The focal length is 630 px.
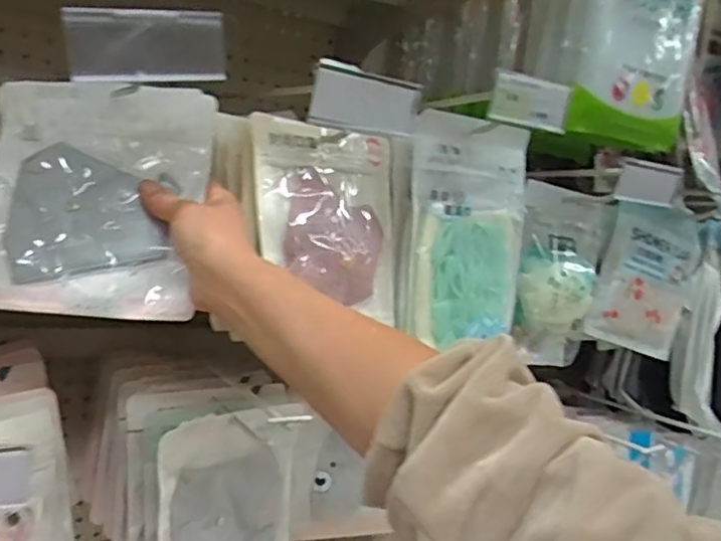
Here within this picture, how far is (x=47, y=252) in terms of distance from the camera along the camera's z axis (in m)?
0.464

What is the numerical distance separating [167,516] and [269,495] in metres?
0.136

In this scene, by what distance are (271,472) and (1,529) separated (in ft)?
0.852

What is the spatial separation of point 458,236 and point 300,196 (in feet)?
0.573

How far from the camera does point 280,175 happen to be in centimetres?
50.5

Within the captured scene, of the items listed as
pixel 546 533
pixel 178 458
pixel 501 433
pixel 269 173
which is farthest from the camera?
pixel 178 458

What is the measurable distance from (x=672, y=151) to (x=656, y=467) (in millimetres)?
454

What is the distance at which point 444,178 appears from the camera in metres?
0.607

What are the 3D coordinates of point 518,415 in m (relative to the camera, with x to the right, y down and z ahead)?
(0.074, 0.068, 0.301)

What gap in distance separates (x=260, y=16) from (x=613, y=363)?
0.725 metres

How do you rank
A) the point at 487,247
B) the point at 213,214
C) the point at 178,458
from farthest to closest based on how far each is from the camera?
the point at 487,247 → the point at 178,458 → the point at 213,214

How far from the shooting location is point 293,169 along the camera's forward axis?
20.48 inches

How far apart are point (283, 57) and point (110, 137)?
0.419m

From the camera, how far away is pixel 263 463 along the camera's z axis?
643 mm

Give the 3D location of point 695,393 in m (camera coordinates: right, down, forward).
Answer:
(0.474, 0.175, 0.927)

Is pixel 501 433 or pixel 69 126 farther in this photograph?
pixel 69 126

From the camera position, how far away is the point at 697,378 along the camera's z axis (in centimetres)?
92.2

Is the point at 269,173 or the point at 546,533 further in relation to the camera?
the point at 269,173

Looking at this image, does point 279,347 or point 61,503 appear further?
point 61,503

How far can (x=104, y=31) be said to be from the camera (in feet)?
1.249

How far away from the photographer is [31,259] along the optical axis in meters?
0.459

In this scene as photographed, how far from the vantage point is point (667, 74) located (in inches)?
27.29

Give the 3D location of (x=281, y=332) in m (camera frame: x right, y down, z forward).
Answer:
(-0.050, 0.039, 0.389)
